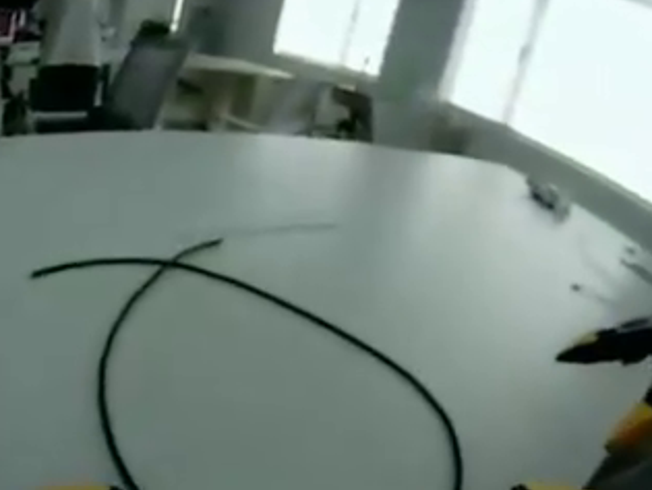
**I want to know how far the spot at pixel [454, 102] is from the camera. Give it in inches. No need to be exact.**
113 in from the camera.

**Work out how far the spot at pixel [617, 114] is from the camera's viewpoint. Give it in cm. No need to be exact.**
Around 200 cm.

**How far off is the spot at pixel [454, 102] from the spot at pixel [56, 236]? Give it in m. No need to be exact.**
Best guess: 2.85 m.

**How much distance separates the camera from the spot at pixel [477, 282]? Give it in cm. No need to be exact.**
The camera is 73 cm from the spot at pixel [477, 282].

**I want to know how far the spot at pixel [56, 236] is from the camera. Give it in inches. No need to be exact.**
21 in or so.

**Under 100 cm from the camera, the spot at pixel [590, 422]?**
yes

